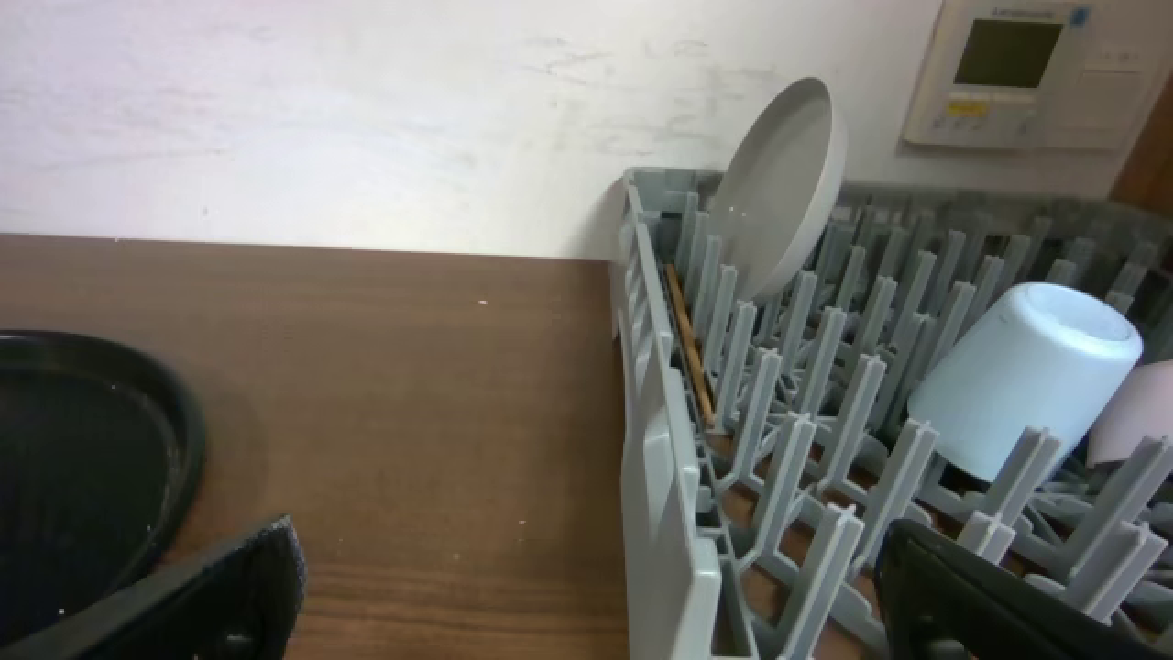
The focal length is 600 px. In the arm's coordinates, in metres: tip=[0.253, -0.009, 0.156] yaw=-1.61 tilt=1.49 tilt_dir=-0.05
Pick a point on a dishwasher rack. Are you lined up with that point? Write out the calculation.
Dishwasher rack: pixel (779, 451)
Going straight down, the gripper lands: below the picture
Offset right in the picture ≈ 0.093 m
Offset up in the picture ≈ 0.137 m
Picture right, in the arm's axes = (cos(yaw), sin(yaw)) = (cos(-1.61), sin(-1.61)) = (-0.039, -0.999)
Picture up, in the arm's axes = (-sin(yaw), cos(yaw)) = (0.999, -0.039)
Move = offset right × picture right + offset up × picture up = 0.093 × (-0.039, -0.999) + 0.137 × (0.999, -0.039) = (0.133, -0.098) m
Goal = tip + move = (0.253, -0.009) + (0.133, -0.098) = (0.386, -0.107) m
Length of the move = √(0.133² + (-0.098)²) = 0.165 m
Lined up (within 0.02 m)? 0.165 ≥ 0.02, so no
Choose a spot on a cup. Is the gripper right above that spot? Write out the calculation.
Cup: pixel (1032, 373)
Going straight down, the gripper lands: below the picture
Offset right in the picture ≈ 0.209 m
Offset up in the picture ≈ 0.159 m
Picture right, in the arm's axes = (cos(yaw), sin(yaw)) = (cos(-1.61), sin(-1.61)) = (-0.039, -0.999)
Picture up, in the arm's axes = (-sin(yaw), cos(yaw)) = (0.999, -0.039)
Move = offset right × picture right + offset up × picture up = 0.209 × (-0.039, -0.999) + 0.159 × (0.999, -0.039) = (0.151, -0.215) m
Goal = tip + move = (0.253, -0.009) + (0.151, -0.215) = (0.404, -0.224) m
Length of the move = √(0.151² + (-0.215)²) = 0.263 m
Lined up (within 0.02 m)? 0.263 ≥ 0.02, so no
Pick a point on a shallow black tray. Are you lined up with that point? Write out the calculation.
Shallow black tray: pixel (99, 413)
Going straight down, the gripper lands: below the picture
Offset right in the picture ≈ -0.291 m
Offset up in the picture ≈ 0.225 m
Picture right, in the arm's axes = (cos(yaw), sin(yaw)) = (cos(-1.61), sin(-1.61)) = (-0.039, -0.999)
Picture up, in the arm's axes = (-sin(yaw), cos(yaw)) = (0.999, -0.039)
Move = offset right × picture right + offset up × picture up = -0.291 × (-0.039, -0.999) + 0.225 × (0.999, -0.039) = (0.236, 0.282) m
Goal = tip + move = (0.253, -0.009) + (0.236, 0.282) = (0.489, 0.273) m
Length of the move = √(0.236² + 0.282²) = 0.368 m
Lined up (within 0.02 m)? 0.368 ≥ 0.02, so no
